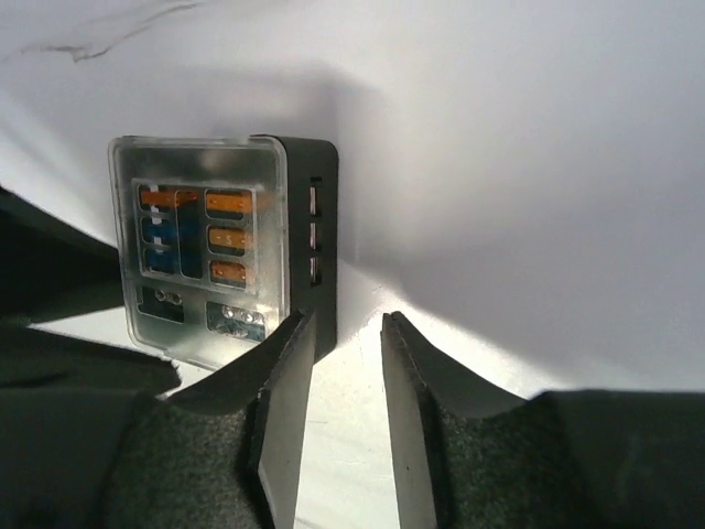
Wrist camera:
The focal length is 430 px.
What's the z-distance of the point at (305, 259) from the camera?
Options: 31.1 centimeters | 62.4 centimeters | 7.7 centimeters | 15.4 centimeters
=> 15.4 centimeters
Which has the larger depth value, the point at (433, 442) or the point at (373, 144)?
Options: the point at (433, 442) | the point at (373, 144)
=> the point at (373, 144)
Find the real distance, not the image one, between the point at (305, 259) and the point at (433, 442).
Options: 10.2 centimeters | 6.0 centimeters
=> 10.2 centimeters
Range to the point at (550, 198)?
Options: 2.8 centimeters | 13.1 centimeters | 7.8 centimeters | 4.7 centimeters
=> 13.1 centimeters
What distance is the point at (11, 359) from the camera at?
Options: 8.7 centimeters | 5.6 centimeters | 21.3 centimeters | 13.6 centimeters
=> 13.6 centimeters
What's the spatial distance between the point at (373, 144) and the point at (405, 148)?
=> 1.2 centimeters
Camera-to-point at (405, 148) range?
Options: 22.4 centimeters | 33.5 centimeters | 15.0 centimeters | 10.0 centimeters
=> 15.0 centimeters
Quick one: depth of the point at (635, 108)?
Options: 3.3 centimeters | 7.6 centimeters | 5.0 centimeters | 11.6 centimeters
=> 11.6 centimeters
